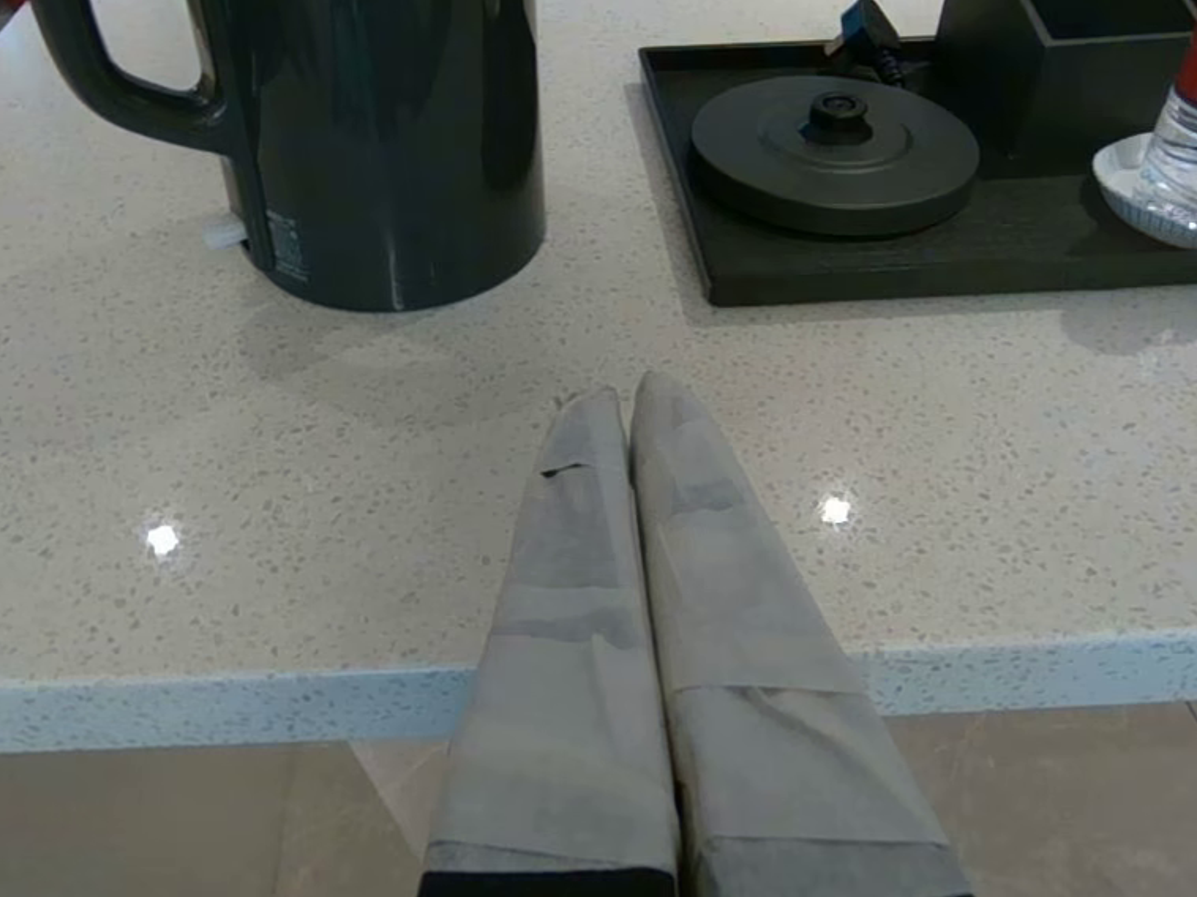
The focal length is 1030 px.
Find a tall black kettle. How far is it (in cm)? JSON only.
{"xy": [381, 86], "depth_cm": 38.8}
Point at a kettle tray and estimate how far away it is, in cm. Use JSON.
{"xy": [1036, 267], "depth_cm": 43.8}
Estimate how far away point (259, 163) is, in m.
0.420
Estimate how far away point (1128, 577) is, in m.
0.335
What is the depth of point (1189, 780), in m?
1.194
